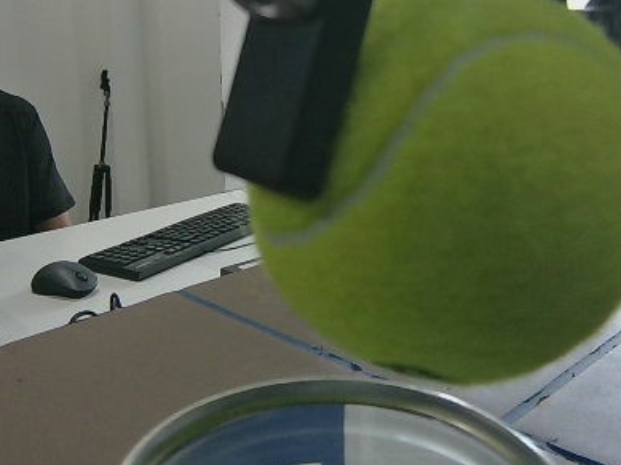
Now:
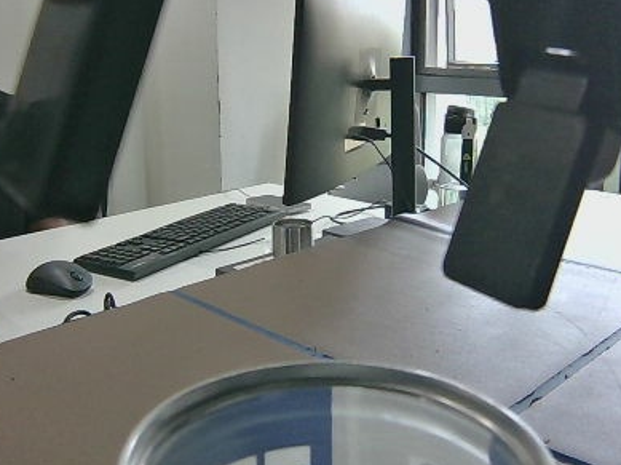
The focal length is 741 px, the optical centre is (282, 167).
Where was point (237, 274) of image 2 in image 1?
[242, 273]
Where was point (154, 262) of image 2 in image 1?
[158, 262]
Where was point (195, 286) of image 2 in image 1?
[200, 286]
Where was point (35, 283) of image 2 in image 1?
[40, 284]
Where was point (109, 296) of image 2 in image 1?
[114, 296]
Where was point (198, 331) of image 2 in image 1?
[205, 331]
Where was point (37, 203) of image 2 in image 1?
moved
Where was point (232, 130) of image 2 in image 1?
hidden
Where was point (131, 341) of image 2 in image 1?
[138, 341]
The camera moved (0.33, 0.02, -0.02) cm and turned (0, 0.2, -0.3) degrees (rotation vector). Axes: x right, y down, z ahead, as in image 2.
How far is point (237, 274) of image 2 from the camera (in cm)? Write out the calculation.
Match in image 1: (242, 273)
Lens distortion: small
Corrected for the turn = (242, 273) rotated by (0, -0.2, 0.3) degrees = (239, 273)
Disparity in x = 239 - 237 = 2 px, too small to triangulate
Depth: about 87.2 cm
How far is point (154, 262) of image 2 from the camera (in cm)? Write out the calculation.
Match in image 1: (158, 262)
Lens distortion: small
Corrected for the turn = (158, 262) rotated by (0, -0.2, 0.3) degrees = (155, 261)
Disparity in x = 155 - 154 = 1 px, too small to triangulate
Depth: about 120.5 cm
